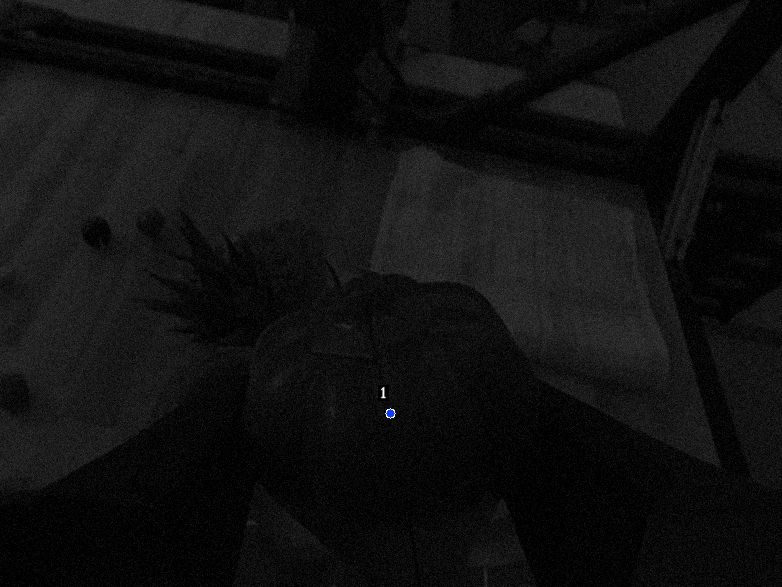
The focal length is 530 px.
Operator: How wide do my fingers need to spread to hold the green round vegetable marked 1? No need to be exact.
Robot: 5cm
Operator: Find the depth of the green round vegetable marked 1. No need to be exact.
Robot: 7cm
